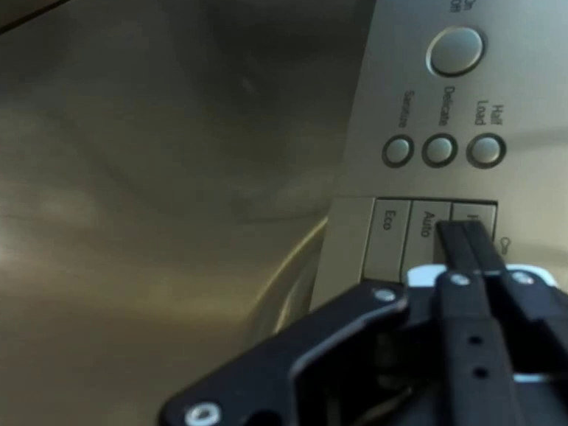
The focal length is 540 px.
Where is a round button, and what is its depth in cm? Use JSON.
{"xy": [454, 54], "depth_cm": 20.5}
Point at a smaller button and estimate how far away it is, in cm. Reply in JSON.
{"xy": [440, 144], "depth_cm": 19.4}
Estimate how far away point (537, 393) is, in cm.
9.2
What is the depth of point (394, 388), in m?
0.12
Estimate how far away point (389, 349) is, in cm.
12.2
